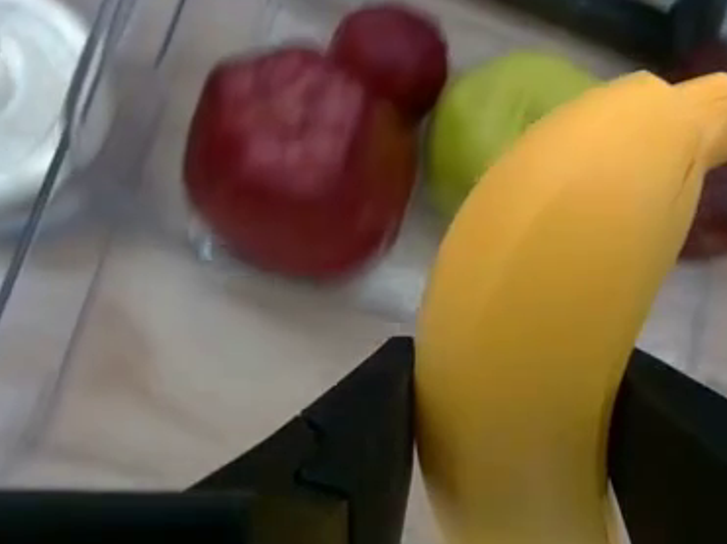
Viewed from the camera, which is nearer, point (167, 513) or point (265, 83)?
point (167, 513)

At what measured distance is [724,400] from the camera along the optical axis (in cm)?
7.5

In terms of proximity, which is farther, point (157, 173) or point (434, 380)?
point (157, 173)

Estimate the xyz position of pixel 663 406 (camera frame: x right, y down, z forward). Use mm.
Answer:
(37, 17, 75)

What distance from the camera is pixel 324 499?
0.190 ft

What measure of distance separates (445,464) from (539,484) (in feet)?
0.044

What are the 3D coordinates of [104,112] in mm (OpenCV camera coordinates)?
(-83, -52, 219)

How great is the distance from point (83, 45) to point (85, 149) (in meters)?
0.037

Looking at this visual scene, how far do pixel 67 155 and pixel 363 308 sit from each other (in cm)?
11.7

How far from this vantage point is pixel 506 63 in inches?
8.54

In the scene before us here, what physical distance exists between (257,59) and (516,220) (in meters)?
0.130

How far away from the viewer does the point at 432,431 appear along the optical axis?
0.297 feet

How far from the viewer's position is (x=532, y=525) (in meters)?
0.090

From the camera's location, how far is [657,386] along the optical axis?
80mm

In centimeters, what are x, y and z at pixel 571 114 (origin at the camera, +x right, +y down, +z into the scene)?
(2.8, -2.1, 8.2)

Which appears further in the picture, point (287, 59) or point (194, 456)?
point (194, 456)

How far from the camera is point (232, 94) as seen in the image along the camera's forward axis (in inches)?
7.19

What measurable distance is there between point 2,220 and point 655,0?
0.289 meters

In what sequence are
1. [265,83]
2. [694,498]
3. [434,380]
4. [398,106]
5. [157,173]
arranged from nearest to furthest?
[694,498] → [434,380] → [265,83] → [398,106] → [157,173]

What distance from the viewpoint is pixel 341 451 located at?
68 mm

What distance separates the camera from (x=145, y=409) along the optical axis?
246 millimetres

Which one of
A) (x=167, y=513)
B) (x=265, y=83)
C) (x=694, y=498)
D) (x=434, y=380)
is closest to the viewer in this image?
(x=167, y=513)

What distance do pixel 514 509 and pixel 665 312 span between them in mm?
221
